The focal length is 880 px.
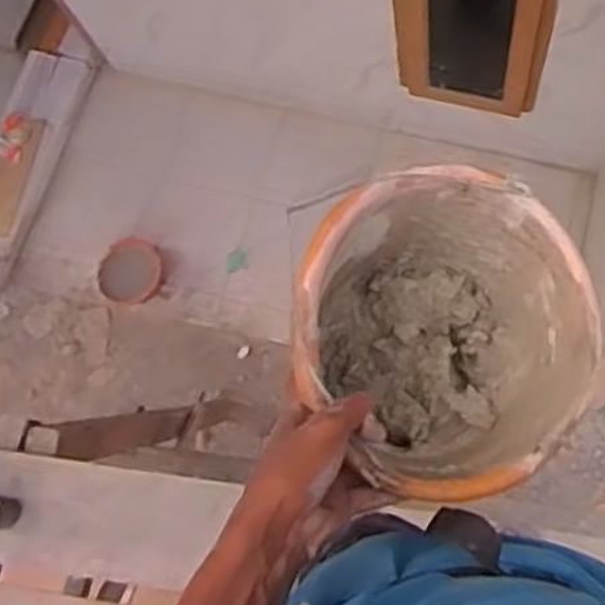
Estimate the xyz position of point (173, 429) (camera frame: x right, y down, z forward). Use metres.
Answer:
(-0.377, 0.374, 2.829)

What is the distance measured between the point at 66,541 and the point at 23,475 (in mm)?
148

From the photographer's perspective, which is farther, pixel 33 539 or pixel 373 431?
pixel 33 539

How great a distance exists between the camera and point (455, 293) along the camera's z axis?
0.771 metres

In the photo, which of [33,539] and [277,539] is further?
[33,539]

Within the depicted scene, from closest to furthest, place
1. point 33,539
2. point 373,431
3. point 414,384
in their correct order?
point 373,431
point 414,384
point 33,539

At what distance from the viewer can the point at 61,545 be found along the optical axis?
167.9 centimetres

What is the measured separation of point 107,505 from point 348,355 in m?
1.011

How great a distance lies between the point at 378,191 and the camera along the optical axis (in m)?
0.668

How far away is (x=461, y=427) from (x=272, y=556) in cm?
24.3

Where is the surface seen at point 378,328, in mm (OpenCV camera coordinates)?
(71, 23, 805)

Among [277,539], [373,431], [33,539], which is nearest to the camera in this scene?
[277,539]

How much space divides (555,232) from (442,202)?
96 mm

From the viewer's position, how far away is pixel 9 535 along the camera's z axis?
169.0 centimetres

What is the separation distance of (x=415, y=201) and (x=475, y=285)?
0.418 ft

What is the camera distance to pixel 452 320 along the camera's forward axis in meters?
0.777

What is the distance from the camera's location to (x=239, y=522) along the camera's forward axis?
0.548m

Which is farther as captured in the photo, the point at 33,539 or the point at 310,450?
the point at 33,539

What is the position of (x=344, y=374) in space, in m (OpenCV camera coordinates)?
(0.039, 0.062, 0.782)

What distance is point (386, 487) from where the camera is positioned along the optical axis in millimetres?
620

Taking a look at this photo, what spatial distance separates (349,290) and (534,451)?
239 millimetres

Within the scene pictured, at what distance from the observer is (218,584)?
1.762ft

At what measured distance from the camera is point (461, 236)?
2.467 feet
